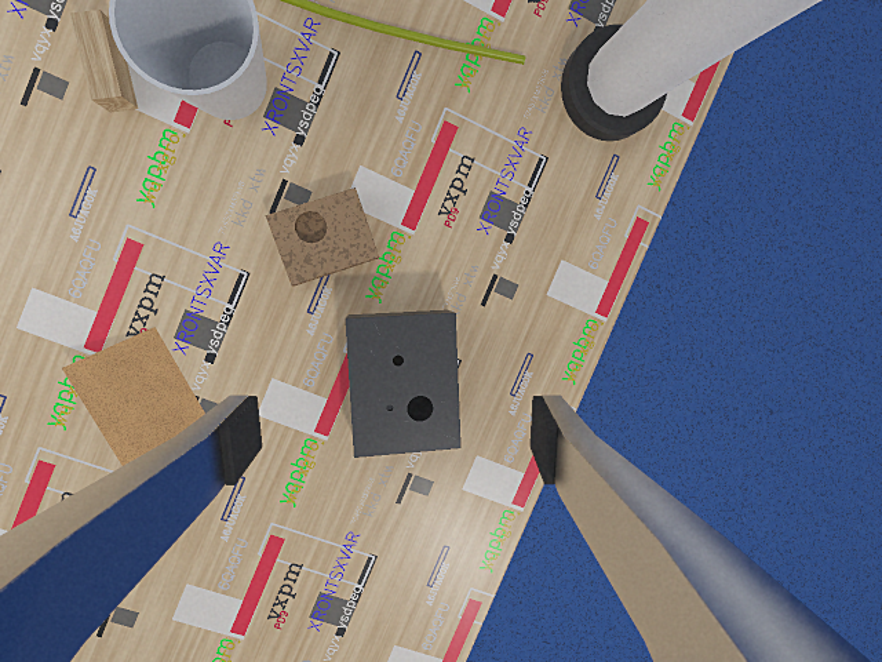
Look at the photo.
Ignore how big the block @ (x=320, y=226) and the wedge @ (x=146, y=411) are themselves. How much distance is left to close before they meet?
11.5 cm
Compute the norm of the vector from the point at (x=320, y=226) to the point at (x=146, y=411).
20.4 cm
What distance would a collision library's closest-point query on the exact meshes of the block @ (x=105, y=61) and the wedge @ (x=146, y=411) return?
16.8 cm
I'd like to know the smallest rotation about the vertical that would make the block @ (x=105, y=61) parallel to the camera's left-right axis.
80 degrees
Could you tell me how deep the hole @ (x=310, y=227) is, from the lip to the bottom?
0.9 cm
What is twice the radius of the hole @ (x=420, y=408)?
2.1 cm
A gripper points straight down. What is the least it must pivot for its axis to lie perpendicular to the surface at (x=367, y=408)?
0 degrees
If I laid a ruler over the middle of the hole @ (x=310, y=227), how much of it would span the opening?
2.5 cm
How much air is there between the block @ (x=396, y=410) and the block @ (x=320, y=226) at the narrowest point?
3.7 cm
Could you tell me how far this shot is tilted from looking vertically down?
10 degrees
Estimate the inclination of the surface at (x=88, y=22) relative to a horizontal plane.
0 degrees
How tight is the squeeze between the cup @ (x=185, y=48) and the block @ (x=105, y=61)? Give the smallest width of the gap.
3.6 cm
